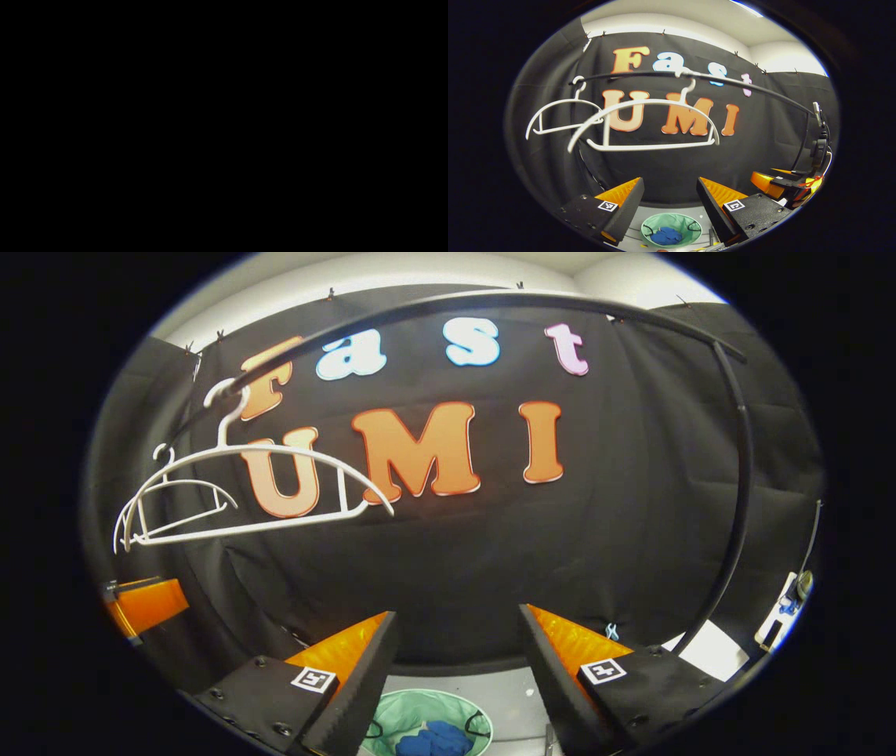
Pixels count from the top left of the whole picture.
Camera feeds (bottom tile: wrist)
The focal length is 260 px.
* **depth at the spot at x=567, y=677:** 6.3 cm
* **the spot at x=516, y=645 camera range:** 105.4 cm
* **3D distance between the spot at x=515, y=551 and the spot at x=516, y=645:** 65.1 cm
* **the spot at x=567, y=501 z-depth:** 86.6 cm
